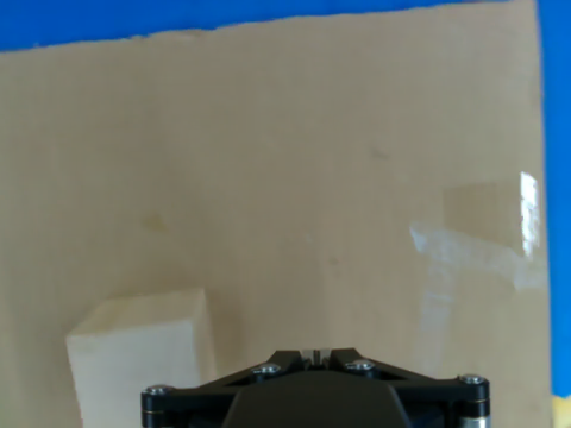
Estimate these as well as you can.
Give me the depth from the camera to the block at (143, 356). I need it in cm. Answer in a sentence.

From where the picture was taken, the block at (143, 356) is about 26.4cm away.

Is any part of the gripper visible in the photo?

Yes, at the bottom edge.

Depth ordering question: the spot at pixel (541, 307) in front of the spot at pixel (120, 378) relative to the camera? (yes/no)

no

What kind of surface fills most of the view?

It is a flat sheet of brown cardboard.

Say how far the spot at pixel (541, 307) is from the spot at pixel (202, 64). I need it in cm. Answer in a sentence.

The segment joining the spot at pixel (541, 307) and the spot at pixel (202, 64) has a length of 25.9cm.

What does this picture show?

A black gripper reaches in from the bottom edge over a brown cardboard sheet, with a pale block at the lower left and bright blue around the cardboard's edges.

